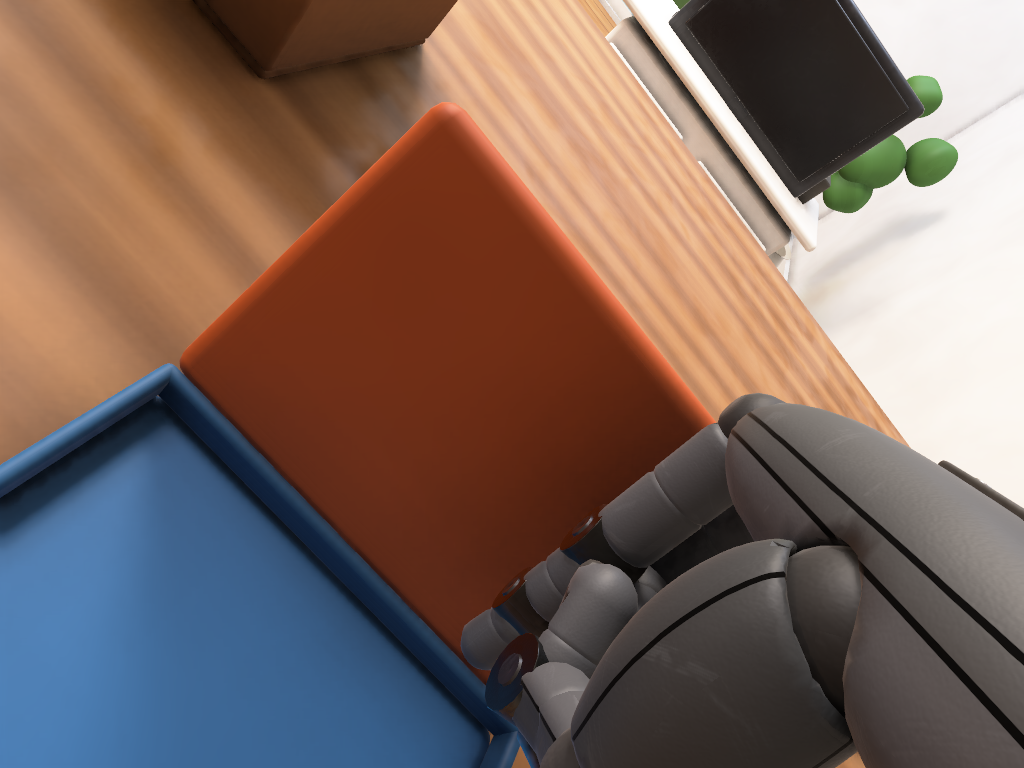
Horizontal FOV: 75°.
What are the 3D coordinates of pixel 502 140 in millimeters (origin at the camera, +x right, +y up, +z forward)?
(-5, 134, 369)

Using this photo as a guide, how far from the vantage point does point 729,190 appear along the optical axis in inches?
82.61

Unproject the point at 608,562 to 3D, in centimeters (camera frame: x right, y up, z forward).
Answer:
(1.8, -3.4, 12.8)

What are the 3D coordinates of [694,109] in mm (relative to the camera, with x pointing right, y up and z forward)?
(551, 829, 2029)

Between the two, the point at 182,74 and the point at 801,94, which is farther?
the point at 801,94

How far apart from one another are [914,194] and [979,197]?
498 mm

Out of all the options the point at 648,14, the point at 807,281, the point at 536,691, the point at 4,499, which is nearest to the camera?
the point at 536,691

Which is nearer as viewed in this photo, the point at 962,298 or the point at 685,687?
the point at 685,687

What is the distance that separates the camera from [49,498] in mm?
135

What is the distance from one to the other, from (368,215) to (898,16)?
12.459ft

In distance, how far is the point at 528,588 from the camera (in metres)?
0.136

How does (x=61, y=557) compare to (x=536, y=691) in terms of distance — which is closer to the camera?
(x=536, y=691)

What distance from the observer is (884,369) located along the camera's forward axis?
1995 mm

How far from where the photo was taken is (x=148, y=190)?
0.199m

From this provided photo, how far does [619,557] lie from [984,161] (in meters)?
3.337

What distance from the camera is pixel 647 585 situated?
0.135m

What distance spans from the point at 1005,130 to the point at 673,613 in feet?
11.808

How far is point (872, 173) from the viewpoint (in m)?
2.465

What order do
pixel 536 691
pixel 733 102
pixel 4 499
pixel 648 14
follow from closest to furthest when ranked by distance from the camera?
1. pixel 536 691
2. pixel 4 499
3. pixel 648 14
4. pixel 733 102

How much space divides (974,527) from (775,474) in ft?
0.088

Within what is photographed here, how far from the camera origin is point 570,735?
8.9 cm

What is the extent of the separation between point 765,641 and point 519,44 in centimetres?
45.4

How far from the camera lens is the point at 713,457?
0.388ft
